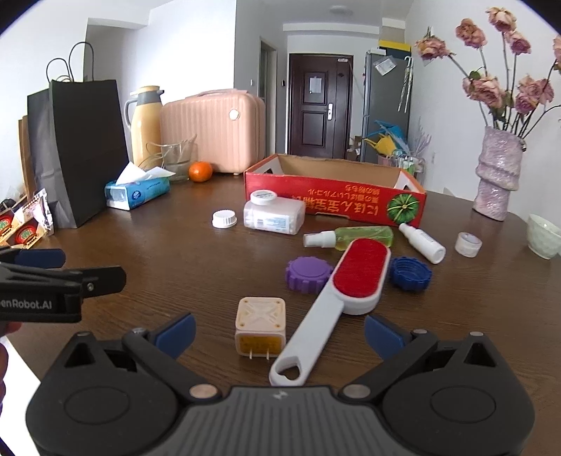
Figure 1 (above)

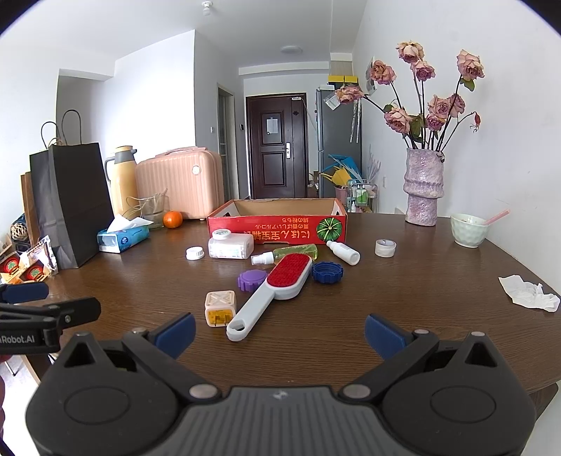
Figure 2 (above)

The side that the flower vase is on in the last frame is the right.
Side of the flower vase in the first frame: right.
